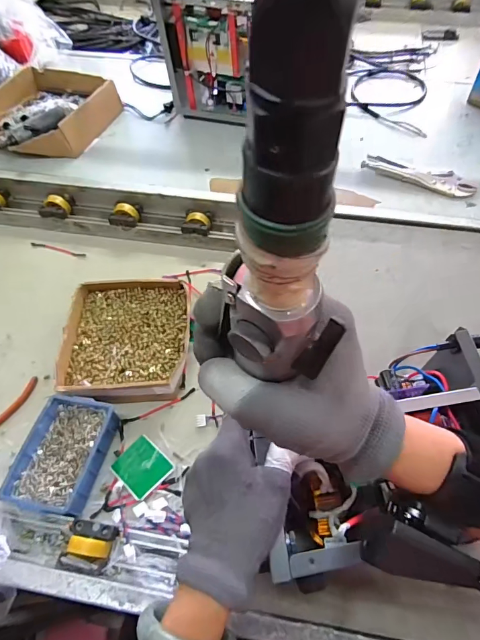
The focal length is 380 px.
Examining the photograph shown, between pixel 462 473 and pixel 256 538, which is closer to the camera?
pixel 462 473

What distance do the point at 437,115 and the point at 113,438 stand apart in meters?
0.949

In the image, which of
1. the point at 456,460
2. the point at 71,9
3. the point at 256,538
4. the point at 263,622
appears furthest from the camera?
the point at 71,9

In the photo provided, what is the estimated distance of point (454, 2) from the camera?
126.7 centimetres

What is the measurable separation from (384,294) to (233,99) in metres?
0.553

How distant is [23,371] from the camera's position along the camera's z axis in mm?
654

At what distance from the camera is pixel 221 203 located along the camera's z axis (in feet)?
2.507

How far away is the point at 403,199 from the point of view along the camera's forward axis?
2.312 feet

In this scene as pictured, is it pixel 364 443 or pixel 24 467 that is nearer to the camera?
pixel 364 443

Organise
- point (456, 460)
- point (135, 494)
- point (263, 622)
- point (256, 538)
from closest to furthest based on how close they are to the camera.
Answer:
point (456, 460) < point (256, 538) < point (263, 622) < point (135, 494)

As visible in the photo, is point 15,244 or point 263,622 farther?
point 15,244

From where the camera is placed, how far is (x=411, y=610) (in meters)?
0.371

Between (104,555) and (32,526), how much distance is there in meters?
0.108

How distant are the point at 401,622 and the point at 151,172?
817mm

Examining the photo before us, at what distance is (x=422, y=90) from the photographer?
90.5 cm

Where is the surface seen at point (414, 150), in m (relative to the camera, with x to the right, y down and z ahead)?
(0.379, -0.364, 0.804)

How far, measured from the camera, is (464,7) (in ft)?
4.139

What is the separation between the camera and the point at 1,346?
0.687 metres

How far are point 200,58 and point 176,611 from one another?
3.115 ft

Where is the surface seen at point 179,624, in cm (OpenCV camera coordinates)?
(-4.0, 20.7, 25.6)

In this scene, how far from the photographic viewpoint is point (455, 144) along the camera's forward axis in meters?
0.802

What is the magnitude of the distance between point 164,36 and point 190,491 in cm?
83.8

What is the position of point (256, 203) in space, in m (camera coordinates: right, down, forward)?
(0.005, -0.030, 0.100)
